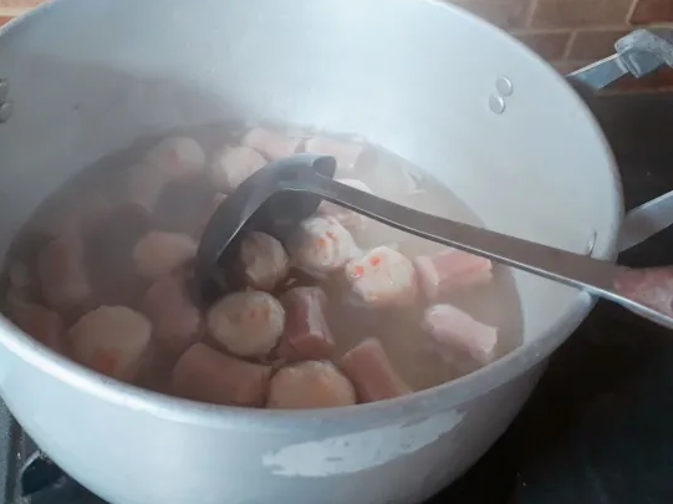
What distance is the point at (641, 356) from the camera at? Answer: It's roughly 645 mm from the lens.
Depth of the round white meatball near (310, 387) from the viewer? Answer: 570 mm.
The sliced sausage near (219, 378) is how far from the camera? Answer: It's about 582 mm away.
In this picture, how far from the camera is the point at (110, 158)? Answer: 725 mm or so.
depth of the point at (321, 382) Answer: Close to 574 mm.
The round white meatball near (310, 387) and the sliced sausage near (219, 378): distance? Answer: Around 42 mm, point to point.
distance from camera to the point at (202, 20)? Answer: Close to 702 mm.
